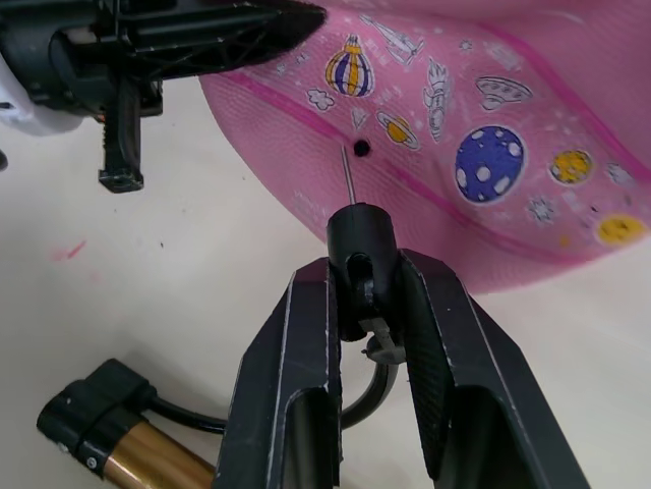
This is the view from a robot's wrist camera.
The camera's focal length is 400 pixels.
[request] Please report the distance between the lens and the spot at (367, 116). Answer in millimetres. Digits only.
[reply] 145
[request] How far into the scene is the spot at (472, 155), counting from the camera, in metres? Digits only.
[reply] 0.128
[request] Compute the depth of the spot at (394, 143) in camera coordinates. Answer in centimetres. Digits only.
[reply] 14.4
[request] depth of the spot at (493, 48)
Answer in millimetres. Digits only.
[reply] 120
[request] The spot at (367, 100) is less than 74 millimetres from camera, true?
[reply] no
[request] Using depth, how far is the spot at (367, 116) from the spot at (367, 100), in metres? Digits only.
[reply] 0.006
